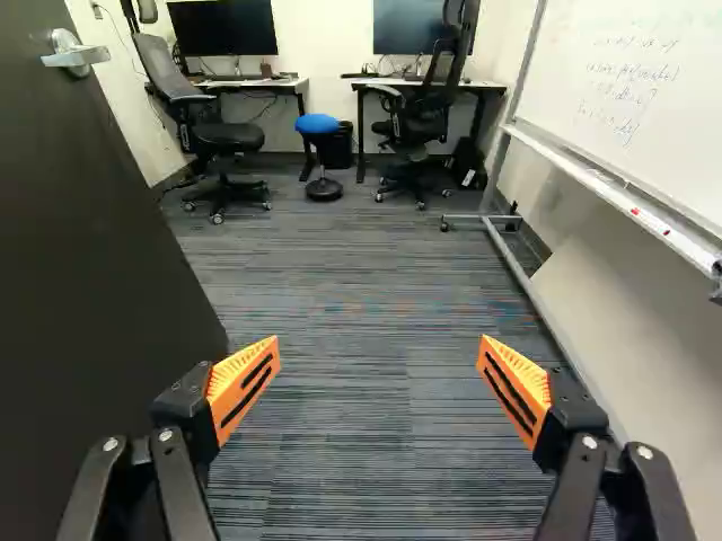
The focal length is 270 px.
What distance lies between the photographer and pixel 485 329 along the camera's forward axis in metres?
1.276

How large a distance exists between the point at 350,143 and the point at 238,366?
9.883 feet

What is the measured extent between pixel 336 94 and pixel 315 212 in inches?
54.26

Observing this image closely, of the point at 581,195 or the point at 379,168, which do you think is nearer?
the point at 581,195

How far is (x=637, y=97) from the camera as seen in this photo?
0.753 m

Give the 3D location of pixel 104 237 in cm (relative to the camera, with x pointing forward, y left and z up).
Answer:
(53.4, 54.2, 9.1)

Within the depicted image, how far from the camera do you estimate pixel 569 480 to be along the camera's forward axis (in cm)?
8.8

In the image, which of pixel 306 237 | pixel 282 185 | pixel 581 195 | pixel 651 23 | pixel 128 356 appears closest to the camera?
pixel 128 356

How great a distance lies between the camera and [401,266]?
1.622 meters

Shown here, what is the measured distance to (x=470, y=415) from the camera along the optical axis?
98.5 centimetres

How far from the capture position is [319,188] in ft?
7.422

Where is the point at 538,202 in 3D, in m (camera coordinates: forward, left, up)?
(1.705, -1.069, 0.509)

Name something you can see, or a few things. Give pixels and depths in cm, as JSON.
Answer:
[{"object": "blue-topped stool", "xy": [323, 125], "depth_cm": 189.4}]

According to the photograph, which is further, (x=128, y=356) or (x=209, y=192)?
(x=209, y=192)

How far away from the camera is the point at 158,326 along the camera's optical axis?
672 mm

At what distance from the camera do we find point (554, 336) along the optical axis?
116.1 centimetres

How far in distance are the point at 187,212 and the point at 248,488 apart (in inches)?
79.91

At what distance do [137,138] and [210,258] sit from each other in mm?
1402
